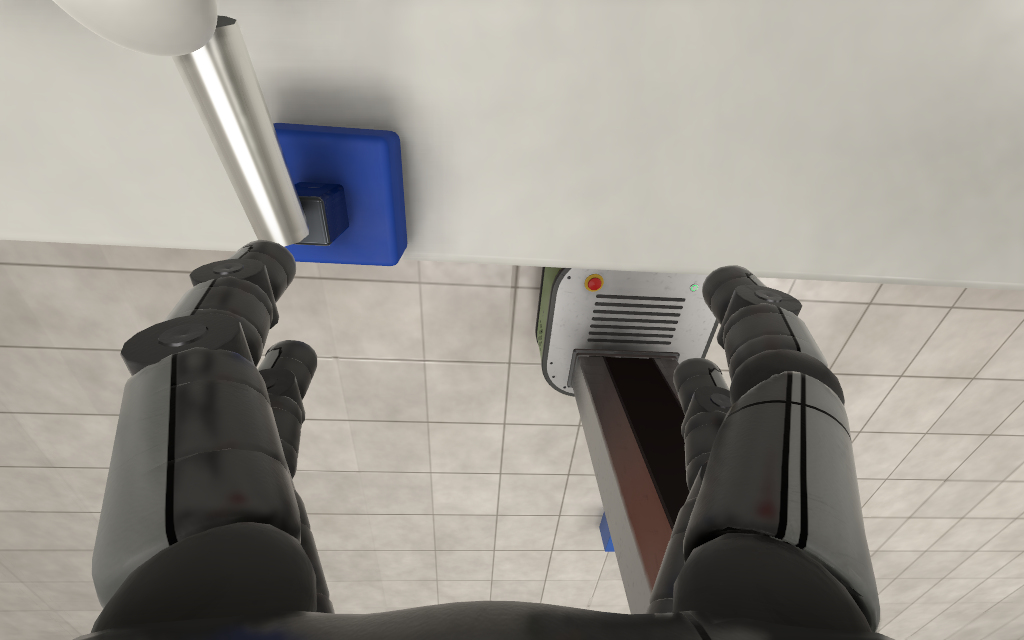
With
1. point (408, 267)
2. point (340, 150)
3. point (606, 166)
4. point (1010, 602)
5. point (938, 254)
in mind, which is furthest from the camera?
point (1010, 602)

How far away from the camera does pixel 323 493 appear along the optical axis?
171.1 centimetres

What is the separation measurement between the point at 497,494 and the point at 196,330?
186.2cm

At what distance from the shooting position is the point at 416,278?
1200 millimetres

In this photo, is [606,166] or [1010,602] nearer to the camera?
[606,166]

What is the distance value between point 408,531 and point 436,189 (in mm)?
1987

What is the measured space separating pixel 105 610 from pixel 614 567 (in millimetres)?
2542

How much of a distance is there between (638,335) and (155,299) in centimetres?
145.9

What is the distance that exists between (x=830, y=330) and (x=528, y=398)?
109.1cm

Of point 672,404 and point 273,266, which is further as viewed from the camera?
point 672,404

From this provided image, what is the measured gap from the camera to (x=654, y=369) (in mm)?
1011

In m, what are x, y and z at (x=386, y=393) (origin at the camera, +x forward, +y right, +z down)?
(1.431, -0.463, 0.271)

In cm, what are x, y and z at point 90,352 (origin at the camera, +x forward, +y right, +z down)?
(129.4, -140.7, 10.9)

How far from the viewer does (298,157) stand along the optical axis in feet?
0.815

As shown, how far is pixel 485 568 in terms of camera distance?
2.077 m

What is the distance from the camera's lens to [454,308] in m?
1.259

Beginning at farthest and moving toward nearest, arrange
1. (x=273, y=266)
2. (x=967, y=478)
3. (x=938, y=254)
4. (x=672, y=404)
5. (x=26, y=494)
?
(x=967, y=478), (x=26, y=494), (x=672, y=404), (x=938, y=254), (x=273, y=266)

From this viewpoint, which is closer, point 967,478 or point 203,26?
point 203,26

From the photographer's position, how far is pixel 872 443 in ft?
5.488

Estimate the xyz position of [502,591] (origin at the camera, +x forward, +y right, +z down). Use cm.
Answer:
(221.0, -5.4, 154.8)

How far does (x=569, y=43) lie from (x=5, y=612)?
12.566 ft

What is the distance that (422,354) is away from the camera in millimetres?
1348

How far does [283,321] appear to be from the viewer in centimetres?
126.1
